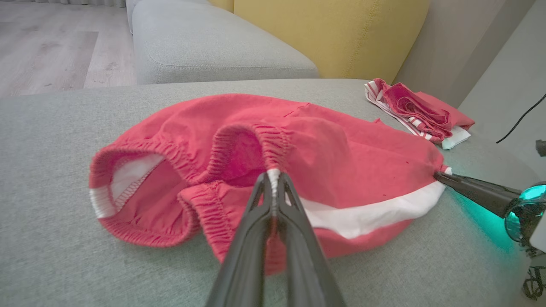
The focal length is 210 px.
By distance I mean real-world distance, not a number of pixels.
distance from the spot at <201, 56> to the spot at <333, 71> is roughly 45.5 cm
Straight-line distance, the spot at <140, 99> to the spot at <383, 36>: 73.1 cm.
In this image, the depth of the spot at <80, 151> is roughly 18.3 cm.
Given the spot at <201, 56> and the spot at <210, 27>, the farther one from the lens is the spot at <210, 27>.
In the real scene, the spot at <210, 27> and the spot at <80, 151> are separated by 72.5 cm, point to point.
Of the spot at <297, 46> and the spot at <383, 36>, the camera is closer to the spot at <383, 36>.
From the lens, the spot at <140, 99> is about 27.3 cm away.
